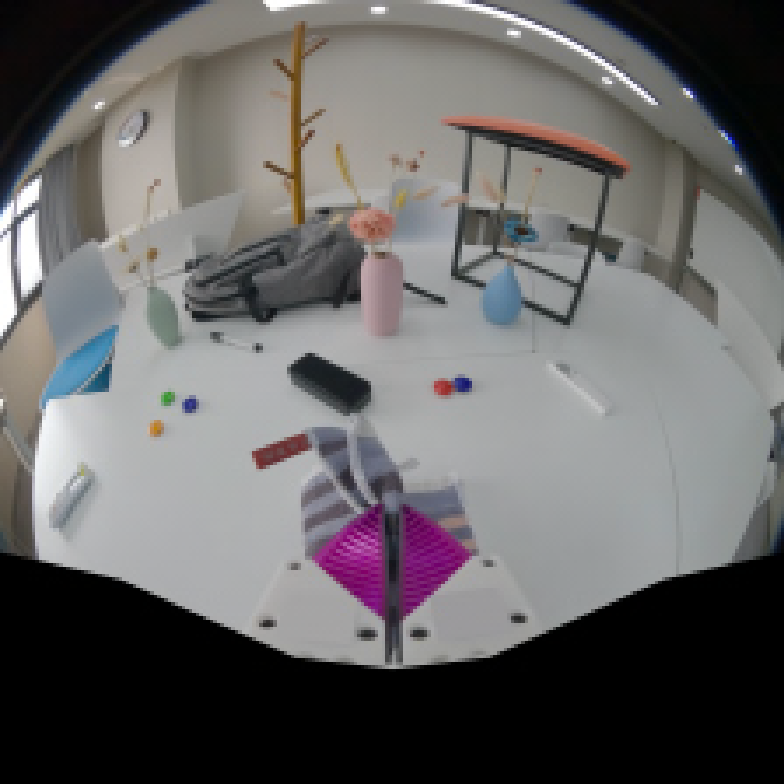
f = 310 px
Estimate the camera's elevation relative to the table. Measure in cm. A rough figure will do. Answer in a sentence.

It's 32 cm up.

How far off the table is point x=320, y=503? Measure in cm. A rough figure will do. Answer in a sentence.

It's 2 cm up.

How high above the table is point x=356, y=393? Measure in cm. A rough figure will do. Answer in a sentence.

It's 3 cm up.

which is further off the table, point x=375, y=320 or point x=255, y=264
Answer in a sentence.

It's point x=255, y=264.

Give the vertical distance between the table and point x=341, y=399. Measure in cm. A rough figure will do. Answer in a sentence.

Its height is 3 cm.

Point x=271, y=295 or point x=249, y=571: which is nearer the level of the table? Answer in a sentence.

It's point x=249, y=571.

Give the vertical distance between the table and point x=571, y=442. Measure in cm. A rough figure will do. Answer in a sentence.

Its height is 0 cm.

